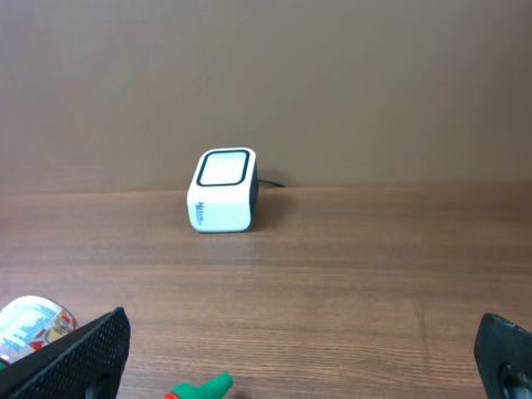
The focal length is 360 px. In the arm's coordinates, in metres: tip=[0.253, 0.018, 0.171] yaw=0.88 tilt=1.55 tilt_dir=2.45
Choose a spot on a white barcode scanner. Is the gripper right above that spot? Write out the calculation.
White barcode scanner: at (223, 190)
Where the gripper would land: below the image
Offset right in the image ≈ -0.119 m
Offset up in the image ≈ 0.384 m
Image right, in the arm's axes = (cos(yaw), sin(yaw)) = (cos(0.88), sin(0.88)) = (0.637, 0.771)
Image up, in the arm's axes = (-sin(yaw), cos(yaw)) = (-0.771, 0.637)
Move = offset right × image right + offset up × image up = -0.119 × (0.637, 0.771) + 0.384 × (-0.771, 0.637) = (-0.372, 0.153) m
Target = tip + move = (0.253, 0.018) + (-0.372, 0.153) = (-0.119, 0.171) m
Distance to move = √((-0.372)² + 0.153²) = 0.402 m
Lined up (within 0.02 m)? 0.402 ≥ 0.02, so no
